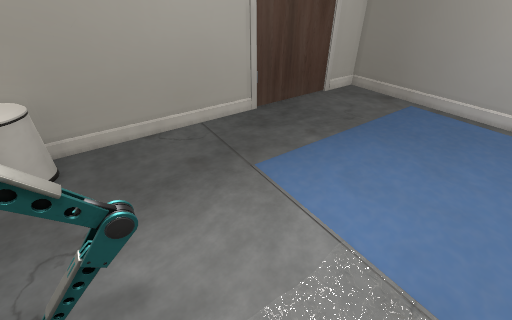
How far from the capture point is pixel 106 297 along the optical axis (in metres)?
0.785

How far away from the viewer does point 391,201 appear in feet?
3.733

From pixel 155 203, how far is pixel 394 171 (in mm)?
1202

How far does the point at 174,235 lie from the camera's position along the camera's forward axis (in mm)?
987

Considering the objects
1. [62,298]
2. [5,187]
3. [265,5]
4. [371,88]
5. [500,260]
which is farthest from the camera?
[371,88]

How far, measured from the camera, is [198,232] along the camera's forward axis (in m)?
0.999

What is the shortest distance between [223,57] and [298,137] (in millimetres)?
760

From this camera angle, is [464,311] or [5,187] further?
[464,311]

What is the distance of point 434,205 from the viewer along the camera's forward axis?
111.6 centimetres

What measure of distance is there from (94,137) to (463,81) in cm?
255.8

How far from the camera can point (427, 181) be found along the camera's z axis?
1.260 m

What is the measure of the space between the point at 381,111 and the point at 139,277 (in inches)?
78.35

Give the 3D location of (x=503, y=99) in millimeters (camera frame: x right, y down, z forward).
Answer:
(1674, -409, 1717)

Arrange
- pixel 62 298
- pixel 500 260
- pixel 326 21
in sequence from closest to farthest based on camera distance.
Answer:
pixel 62 298 < pixel 500 260 < pixel 326 21

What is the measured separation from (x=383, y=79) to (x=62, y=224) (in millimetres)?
2590

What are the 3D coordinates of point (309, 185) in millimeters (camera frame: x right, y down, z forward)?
(261, 124, 1237)

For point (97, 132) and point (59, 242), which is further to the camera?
point (97, 132)

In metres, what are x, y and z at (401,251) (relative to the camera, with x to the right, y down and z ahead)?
(0.525, 0.330, 0.916)

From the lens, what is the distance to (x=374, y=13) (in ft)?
7.385

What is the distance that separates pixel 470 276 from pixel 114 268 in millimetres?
1189

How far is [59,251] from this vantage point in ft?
3.044

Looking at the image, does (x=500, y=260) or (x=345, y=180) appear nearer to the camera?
(x=500, y=260)

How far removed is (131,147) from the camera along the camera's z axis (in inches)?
61.63
